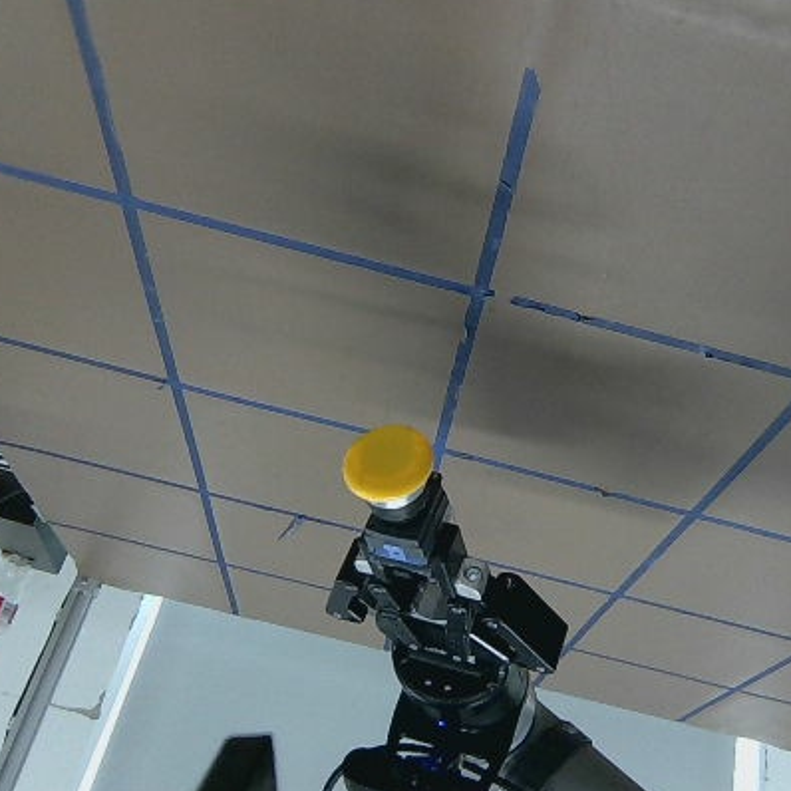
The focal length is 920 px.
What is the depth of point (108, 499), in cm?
109.8
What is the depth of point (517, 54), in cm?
44.7
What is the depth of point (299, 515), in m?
1.024
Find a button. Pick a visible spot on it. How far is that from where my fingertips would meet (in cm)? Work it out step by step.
Where the fingertips would meet: pixel (552, 756), depth ~ 16.0 cm
Button: pixel (388, 464), depth ~ 41.5 cm
Ahead = object depth - fingertip depth = 41.5 - 16.0 = 25.5 cm
Right of the fingertips ~ -5.7 cm
Down from the fingertips ~ -3.6 cm
Straight-line distance = sqrt(ahead**2 + right**2 + down**2) = sqrt(25.5**2 + (-5.7)**2 + (-3.6)**2) = 26.4 cm
